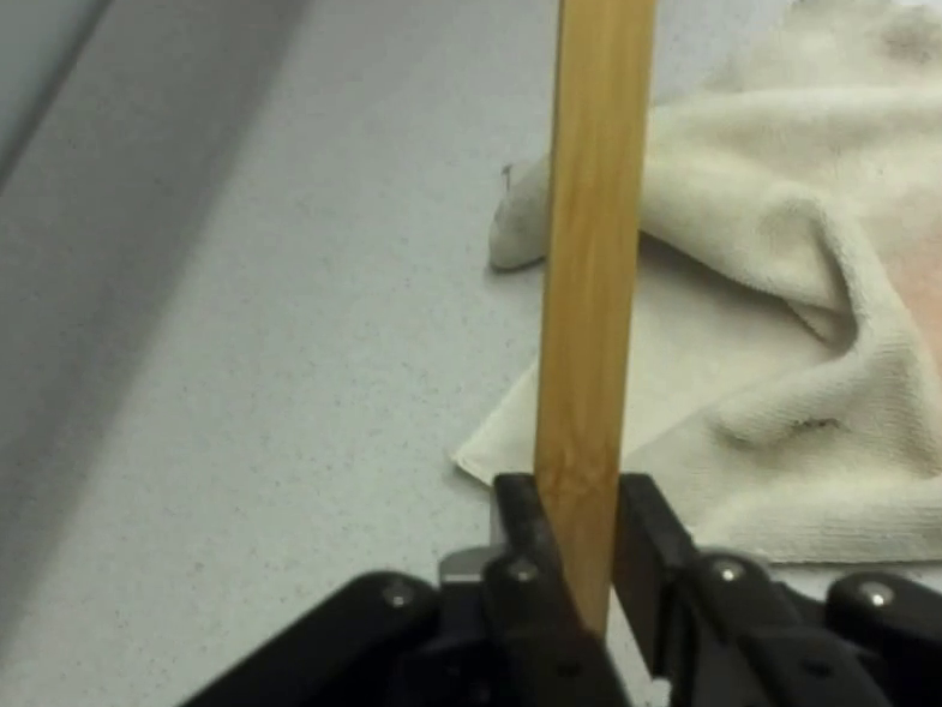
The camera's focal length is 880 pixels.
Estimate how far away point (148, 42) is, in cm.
54.8
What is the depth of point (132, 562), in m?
0.435
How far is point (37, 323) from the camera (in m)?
0.494
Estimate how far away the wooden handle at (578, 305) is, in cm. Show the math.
True size ≈ 1.5 cm
Opposite edges: (544, 303), (630, 309)
Apparent size = sqrt((630 - 544)^2 + (309 - 303)^2) = 86 px
Distance = focal length * true size / apparent size = 880 * 1.5 / 86 = 15.3 cm
